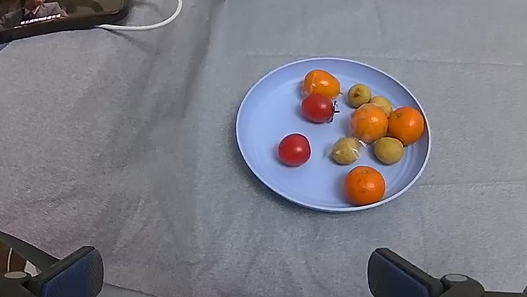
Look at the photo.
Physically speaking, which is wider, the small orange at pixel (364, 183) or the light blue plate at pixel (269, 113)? light blue plate
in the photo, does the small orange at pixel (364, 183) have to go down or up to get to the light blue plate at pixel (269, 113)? up
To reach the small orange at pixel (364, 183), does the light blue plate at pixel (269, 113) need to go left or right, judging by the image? right
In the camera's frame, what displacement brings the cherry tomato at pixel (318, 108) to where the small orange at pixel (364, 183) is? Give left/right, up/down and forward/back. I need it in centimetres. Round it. 3 to the right, 7 down, 7 back
